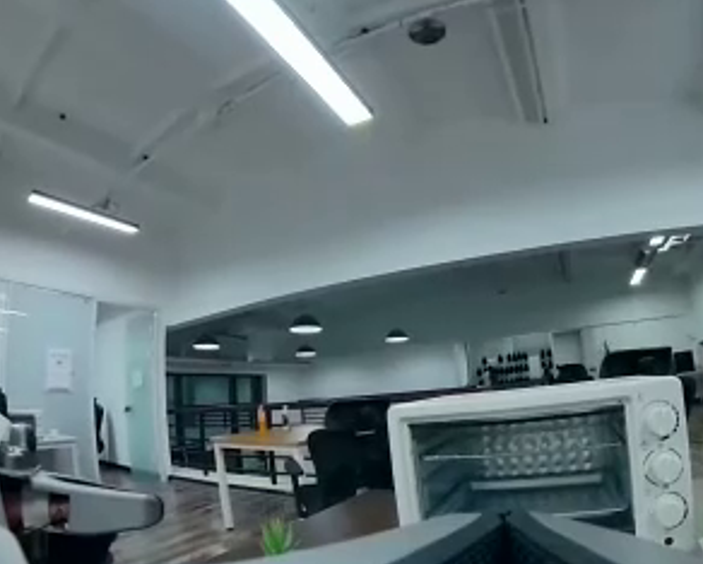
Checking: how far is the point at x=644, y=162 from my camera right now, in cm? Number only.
232.6
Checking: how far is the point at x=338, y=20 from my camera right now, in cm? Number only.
236.9
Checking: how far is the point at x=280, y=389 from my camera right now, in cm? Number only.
543.6
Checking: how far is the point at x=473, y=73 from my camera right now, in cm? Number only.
275.0
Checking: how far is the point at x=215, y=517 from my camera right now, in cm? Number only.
313.0
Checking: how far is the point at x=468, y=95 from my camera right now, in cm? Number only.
298.2
